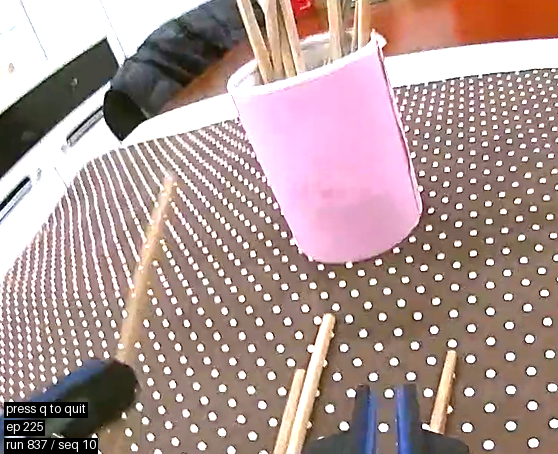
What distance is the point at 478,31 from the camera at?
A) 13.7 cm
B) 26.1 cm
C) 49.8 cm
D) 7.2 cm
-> C) 49.8 cm
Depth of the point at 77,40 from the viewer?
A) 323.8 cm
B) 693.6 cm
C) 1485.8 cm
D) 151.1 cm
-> D) 151.1 cm
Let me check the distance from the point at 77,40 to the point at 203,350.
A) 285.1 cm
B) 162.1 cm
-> B) 162.1 cm
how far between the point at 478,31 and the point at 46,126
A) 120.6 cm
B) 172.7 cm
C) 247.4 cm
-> A) 120.6 cm
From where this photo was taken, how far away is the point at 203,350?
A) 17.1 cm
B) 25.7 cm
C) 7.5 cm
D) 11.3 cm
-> B) 25.7 cm
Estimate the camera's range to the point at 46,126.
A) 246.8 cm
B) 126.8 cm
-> B) 126.8 cm
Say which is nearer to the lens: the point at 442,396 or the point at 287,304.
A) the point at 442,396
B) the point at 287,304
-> A) the point at 442,396
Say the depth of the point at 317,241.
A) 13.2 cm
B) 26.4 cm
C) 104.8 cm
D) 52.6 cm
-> B) 26.4 cm
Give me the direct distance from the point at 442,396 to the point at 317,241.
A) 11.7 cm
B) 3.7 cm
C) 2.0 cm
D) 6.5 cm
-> A) 11.7 cm
